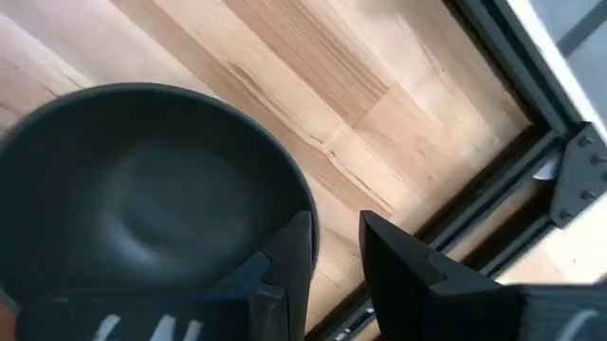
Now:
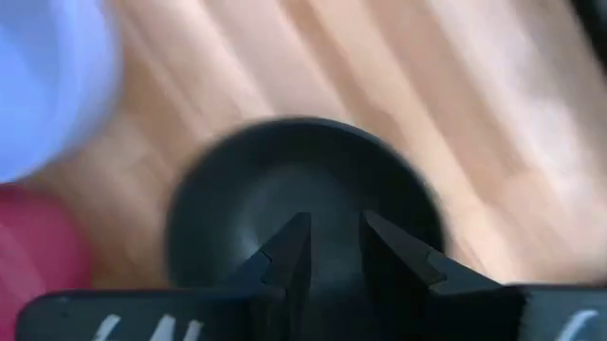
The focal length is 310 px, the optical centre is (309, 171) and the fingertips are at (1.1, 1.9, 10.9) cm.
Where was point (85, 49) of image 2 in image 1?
out of view
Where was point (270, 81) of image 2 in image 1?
[83, 49]
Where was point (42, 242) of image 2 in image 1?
out of view
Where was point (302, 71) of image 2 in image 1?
[121, 36]
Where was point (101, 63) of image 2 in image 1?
out of view
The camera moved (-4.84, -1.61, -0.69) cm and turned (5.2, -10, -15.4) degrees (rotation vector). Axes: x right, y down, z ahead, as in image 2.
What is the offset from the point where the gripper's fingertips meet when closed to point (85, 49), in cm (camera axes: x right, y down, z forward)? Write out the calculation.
Same point in image 1: out of view, so can't triangulate
Estimated depth ≈ 14.9 cm
Right of the camera ≈ -10.9 cm
Down from the camera ≈ -6.0 cm
From the fingertips = (right, down, depth) - fingertips = (-10.9, -6.0, 14.9) - (1.1, 1.9, 10.9) = (-12.0, -7.9, 4.0) cm
If I closed now, would that point be between the fingertips? no
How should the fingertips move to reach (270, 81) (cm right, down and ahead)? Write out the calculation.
Same point in image 1: (83, 49)
Lens distortion: small
Corrected for the turn = (83, 49) rotated by (-5.2, 10, 15.4) degrees = (193, 48)
Disparity in x = 193 - 270 = -77 px
Pixels from centre = 193 - 309 = -116 px
Depth = (focal length · move right - pixels from centre · move ahead) / disparity = (310 · (-4.84) - (-116) · (-0.69)) / (-77) = (-1500.4 - 80.04) / (-77) = -1580.44 / (-77) = 20.5 cm
Right of the camera = (x - centre x) · depth / focal length = (270 - 309) · 20.5 / 310 = -2.6 cm
Down from the camera = (y - centre y) · depth / focal length = (81 - 171) · 20.5 / 310 = -6.0 cm
From the fingertips = (right, down, depth) - fingertips = (-2.6, -6.0, 20.5) - (1.1, 1.9, 10.9) = (-3.7, -7.9, 9.6) cm
If I closed now, would that point be between the fingertips? no
